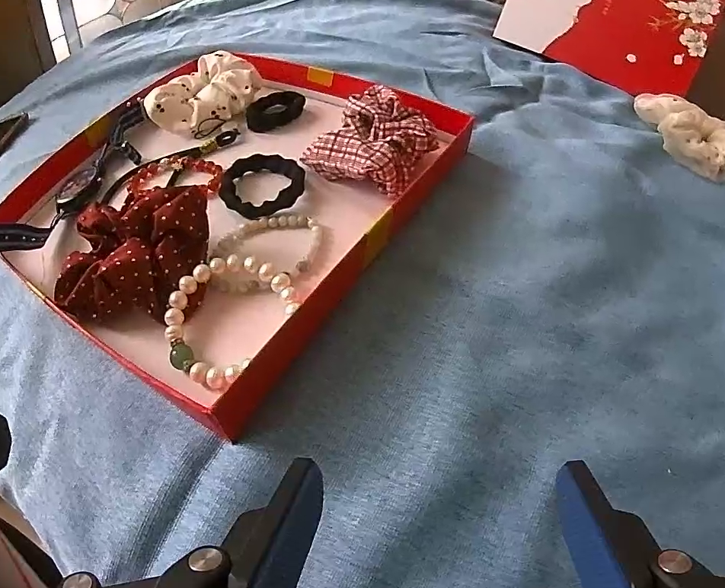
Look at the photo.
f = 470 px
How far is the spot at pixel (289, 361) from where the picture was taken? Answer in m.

0.208 metres

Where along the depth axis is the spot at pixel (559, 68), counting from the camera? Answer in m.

0.433 metres

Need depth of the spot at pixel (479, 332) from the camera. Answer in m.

0.227 metres

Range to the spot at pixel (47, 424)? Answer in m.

0.195 metres

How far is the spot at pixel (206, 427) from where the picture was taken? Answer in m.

0.189 metres

